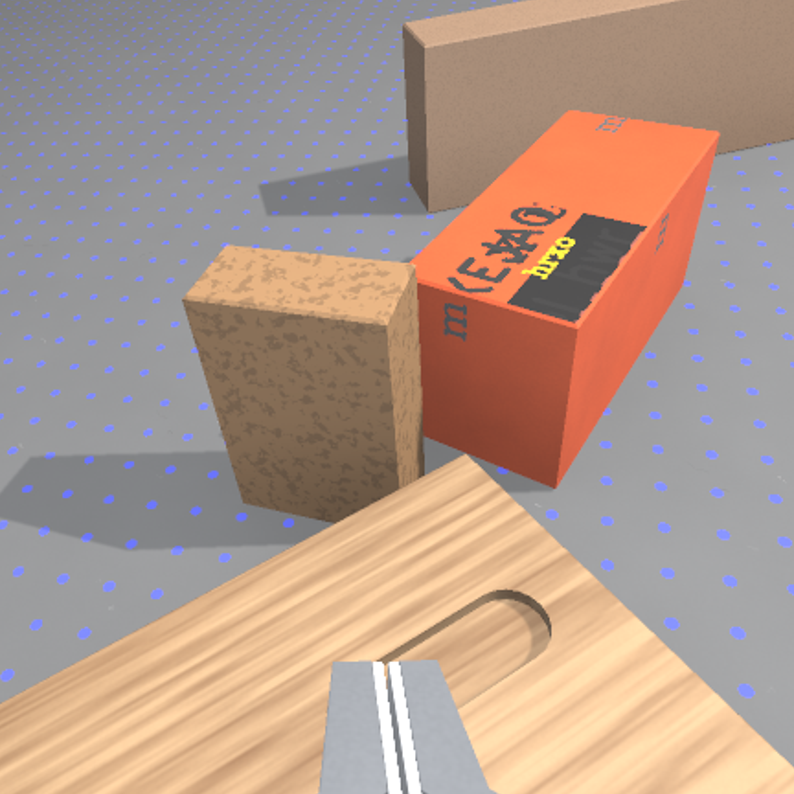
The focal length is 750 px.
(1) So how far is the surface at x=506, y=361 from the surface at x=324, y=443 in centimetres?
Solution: 5.0 centimetres
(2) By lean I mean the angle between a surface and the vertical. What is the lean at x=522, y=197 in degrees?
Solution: 90°
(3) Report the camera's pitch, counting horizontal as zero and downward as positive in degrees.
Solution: 43°
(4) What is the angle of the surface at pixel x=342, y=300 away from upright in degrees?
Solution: 90°
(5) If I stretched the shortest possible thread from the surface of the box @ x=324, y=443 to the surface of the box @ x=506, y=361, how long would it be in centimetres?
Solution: 1.4 centimetres
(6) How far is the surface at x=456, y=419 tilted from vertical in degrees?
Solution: 0°
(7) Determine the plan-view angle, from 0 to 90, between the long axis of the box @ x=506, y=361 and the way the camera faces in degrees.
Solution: 35°
